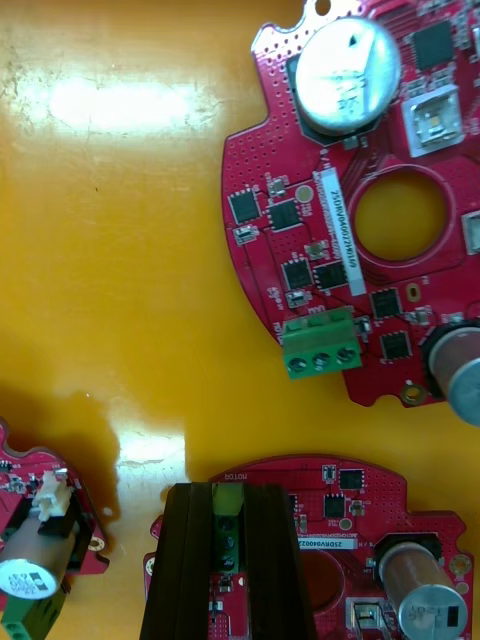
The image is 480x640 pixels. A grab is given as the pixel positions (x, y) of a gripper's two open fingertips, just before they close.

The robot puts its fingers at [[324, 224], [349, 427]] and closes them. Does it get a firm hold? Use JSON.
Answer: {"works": true}

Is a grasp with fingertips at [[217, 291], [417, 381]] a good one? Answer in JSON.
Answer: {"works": false, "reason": "blocked"}

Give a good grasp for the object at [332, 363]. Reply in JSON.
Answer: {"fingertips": [[297, 272], [331, 395]]}

